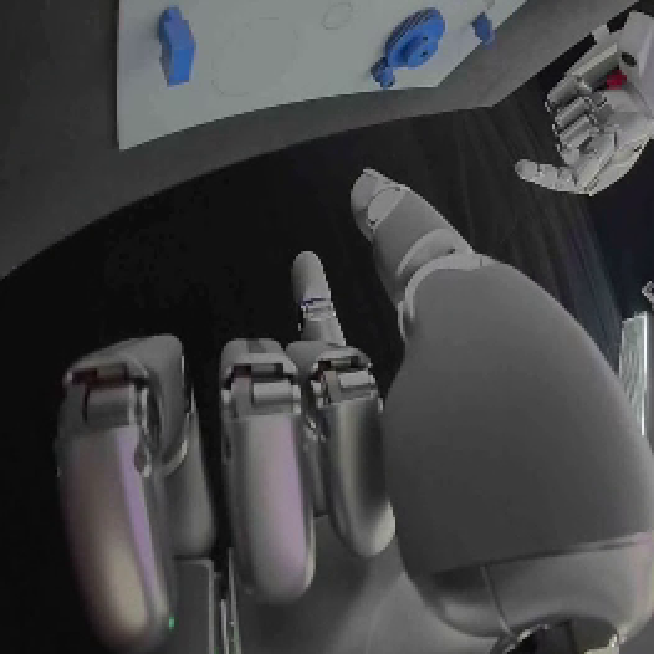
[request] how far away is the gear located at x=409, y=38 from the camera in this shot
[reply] 242 millimeters or so.
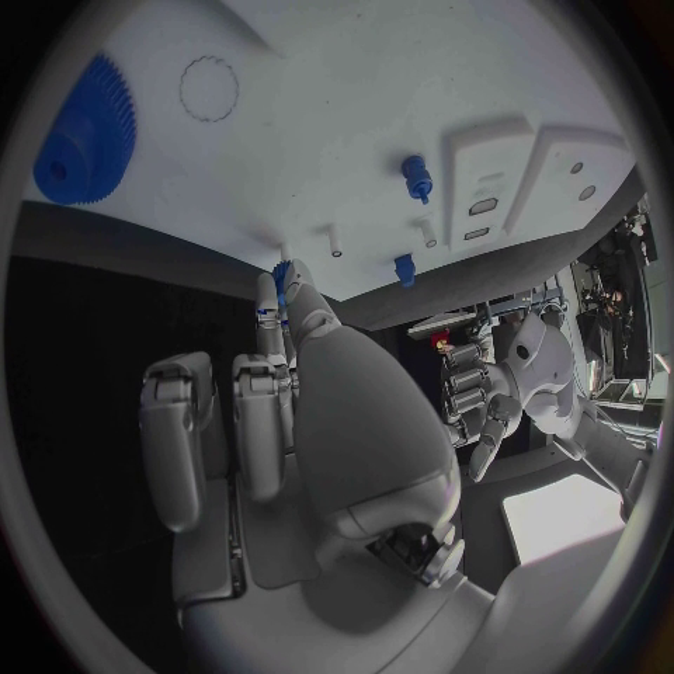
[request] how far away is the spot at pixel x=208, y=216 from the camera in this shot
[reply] 94 millimeters or so.
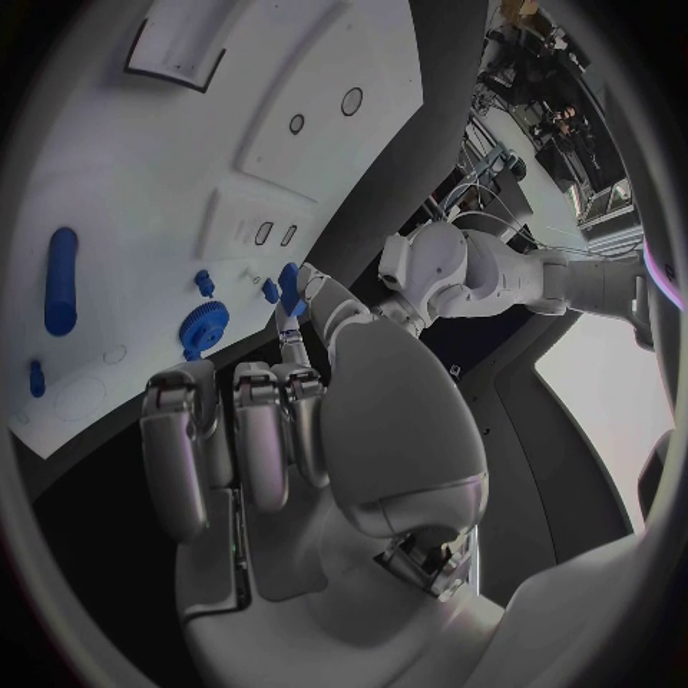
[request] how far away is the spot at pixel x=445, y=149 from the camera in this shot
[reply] 288 millimeters or so.
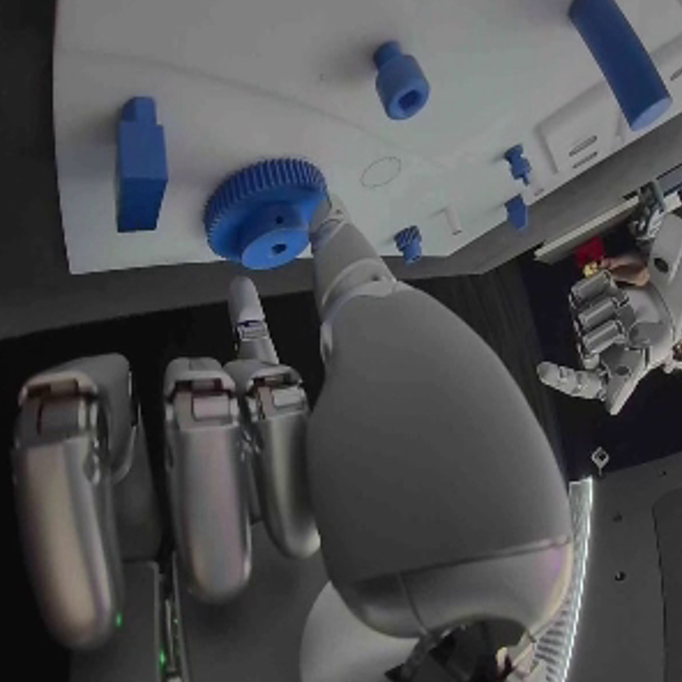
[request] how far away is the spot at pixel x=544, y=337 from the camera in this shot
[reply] 2270 millimeters or so.
